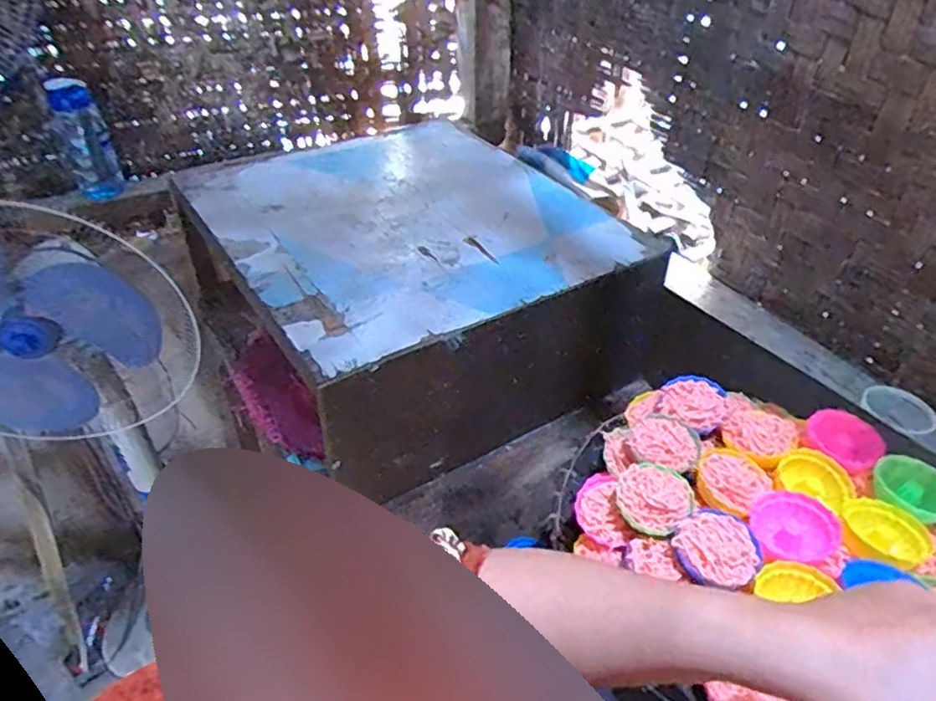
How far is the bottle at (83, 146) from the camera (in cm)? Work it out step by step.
Edge pixels: (59, 77), (108, 199)
Physical size ~ 23.3 cm
Apparent size = sqrt((108 - 59)**2 + (199 - 77)**2) = 131 px
Focal length ~ 660 px
Distance = focal length * physical size / apparent size = 660 * 23.3 / 131 = 117.4 cm
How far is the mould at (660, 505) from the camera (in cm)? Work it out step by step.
Edge pixels: (616, 502), (696, 502)
Physical size ~ 6.5 cm
Apparent size = 696 - 616 = 80 px
Distance = focal length * physical size / apparent size = 660 * 6.5 / 80 = 53.6 cm
